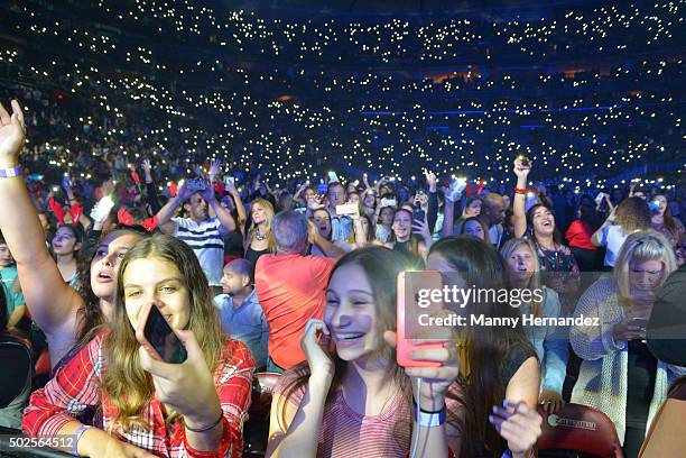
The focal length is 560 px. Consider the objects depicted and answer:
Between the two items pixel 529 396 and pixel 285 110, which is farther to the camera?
pixel 285 110

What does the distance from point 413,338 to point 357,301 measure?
32 cm

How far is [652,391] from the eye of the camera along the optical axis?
2258mm

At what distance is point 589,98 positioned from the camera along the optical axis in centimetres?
2078

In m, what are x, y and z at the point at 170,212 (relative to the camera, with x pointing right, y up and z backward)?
(-1.52, 0.14, -4.93)

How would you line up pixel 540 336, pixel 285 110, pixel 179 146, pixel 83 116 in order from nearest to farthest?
pixel 540 336, pixel 83 116, pixel 179 146, pixel 285 110

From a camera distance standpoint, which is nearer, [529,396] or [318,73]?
[529,396]

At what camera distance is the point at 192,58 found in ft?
60.2

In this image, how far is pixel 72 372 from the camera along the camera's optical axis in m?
1.73

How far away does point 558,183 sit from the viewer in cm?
1908

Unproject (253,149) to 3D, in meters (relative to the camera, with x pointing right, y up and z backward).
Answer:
(-3.13, 2.78, -19.59)

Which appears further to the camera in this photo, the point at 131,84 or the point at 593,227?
the point at 131,84

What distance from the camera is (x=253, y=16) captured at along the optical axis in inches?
783

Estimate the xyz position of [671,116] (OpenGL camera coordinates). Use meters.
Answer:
(11.41, 3.91, -19.33)

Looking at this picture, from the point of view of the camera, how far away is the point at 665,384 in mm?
2164

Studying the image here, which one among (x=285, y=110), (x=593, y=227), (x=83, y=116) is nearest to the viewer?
(x=593, y=227)

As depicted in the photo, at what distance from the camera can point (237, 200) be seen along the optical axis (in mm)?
5895

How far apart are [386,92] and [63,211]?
16981 mm

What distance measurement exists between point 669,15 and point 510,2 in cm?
545

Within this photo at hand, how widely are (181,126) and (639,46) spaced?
16.1m

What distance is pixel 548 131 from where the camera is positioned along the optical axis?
21.4m

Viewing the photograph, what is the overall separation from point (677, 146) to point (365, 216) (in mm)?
16484

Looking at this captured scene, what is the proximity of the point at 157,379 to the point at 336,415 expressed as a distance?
0.63 meters
